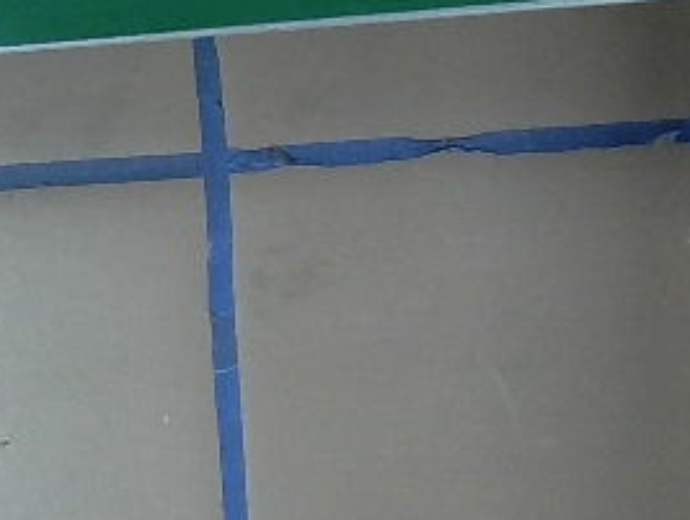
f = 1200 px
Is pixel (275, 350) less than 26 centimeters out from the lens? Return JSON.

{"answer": false}

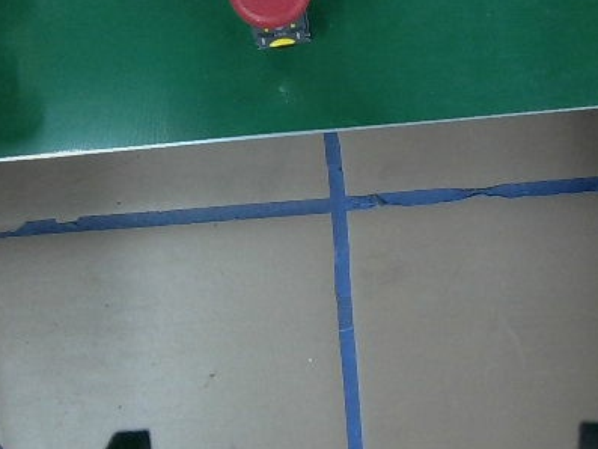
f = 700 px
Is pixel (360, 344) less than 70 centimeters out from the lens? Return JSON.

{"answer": true}

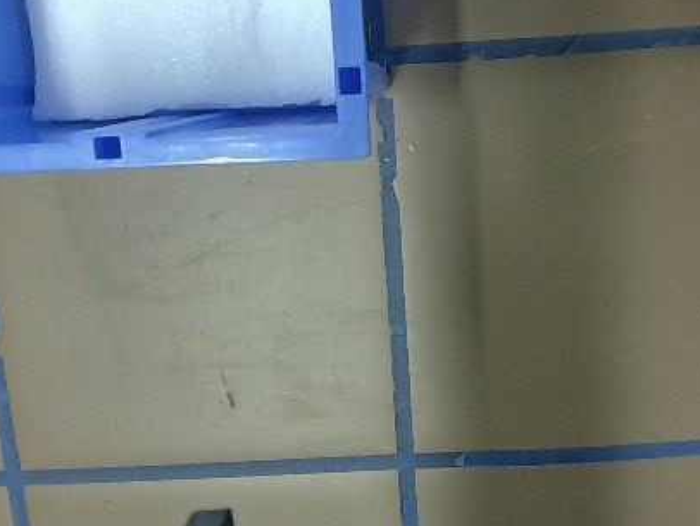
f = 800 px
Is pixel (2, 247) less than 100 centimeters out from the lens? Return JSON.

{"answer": true}

